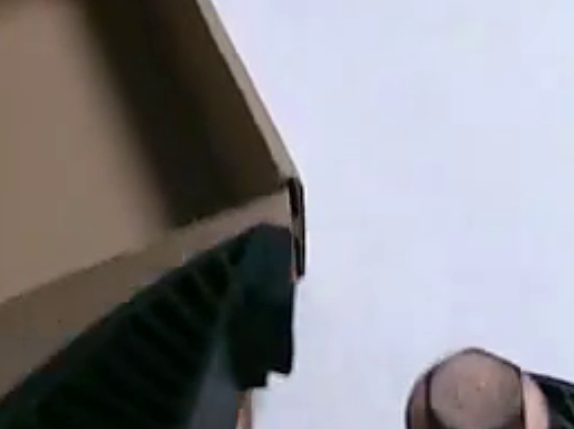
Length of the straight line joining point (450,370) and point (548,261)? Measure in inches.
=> It comes to 6.2in.
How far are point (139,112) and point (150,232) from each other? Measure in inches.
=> Roughly 1.8in in a straight line.
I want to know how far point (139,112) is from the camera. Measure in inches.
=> Estimated at 12.9in.
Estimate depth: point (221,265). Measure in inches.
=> 4.7in.
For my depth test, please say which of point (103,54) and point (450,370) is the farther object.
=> Point (103,54) is further.
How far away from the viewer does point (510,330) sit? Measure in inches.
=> Close to 11.4in.
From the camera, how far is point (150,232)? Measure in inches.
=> About 12.0in from the camera.
